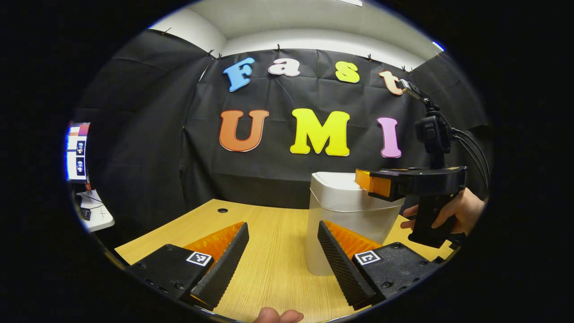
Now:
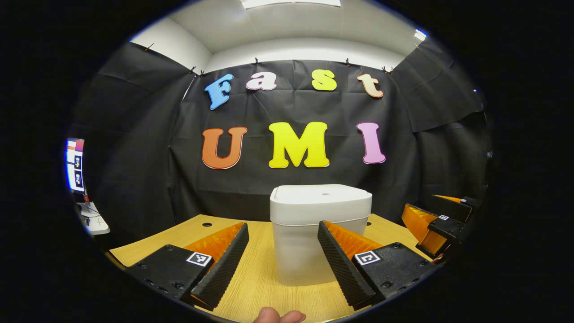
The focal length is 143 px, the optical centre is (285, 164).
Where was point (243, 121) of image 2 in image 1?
[265, 104]
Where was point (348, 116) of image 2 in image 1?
[369, 109]
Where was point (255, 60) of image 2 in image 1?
[277, 46]
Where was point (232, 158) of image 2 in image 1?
[251, 141]
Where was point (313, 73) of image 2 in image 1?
[337, 64]
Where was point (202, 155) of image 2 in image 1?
[219, 137]
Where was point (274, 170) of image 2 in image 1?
[295, 155]
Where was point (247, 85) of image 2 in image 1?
[270, 69]
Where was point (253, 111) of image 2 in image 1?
[275, 95]
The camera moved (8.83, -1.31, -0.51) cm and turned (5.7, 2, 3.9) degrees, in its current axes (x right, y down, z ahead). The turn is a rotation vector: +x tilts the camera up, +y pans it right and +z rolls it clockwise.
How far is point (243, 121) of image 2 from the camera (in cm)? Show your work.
In image 1: (265, 104)
Lens distortion: too large to triangulate
Estimated depth: about 83.8 cm
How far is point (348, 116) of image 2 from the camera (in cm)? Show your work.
In image 1: (369, 109)
Lens distortion: too large to triangulate
Estimated depth: about 81.5 cm
